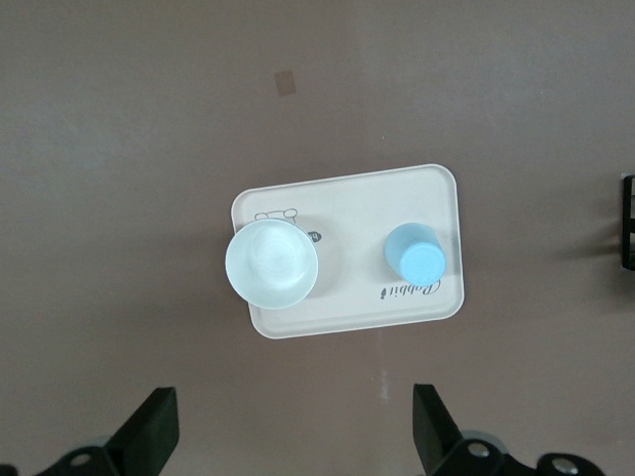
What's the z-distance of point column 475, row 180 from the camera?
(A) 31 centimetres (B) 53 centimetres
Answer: B
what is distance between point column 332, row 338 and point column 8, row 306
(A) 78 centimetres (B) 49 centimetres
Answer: B
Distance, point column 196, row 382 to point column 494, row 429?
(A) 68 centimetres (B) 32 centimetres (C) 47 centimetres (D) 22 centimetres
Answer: C
